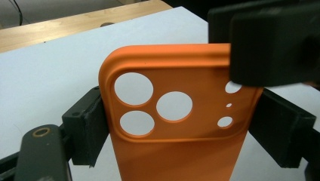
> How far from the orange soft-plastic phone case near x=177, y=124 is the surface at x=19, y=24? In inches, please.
~69.0 in
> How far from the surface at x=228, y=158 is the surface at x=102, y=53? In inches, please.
~11.3 in
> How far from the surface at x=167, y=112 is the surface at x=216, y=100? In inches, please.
~7.5 in
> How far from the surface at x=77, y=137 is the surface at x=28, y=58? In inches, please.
~11.3 in
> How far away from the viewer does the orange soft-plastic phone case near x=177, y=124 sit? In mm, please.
~74 mm
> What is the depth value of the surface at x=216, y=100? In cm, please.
~6.8 cm
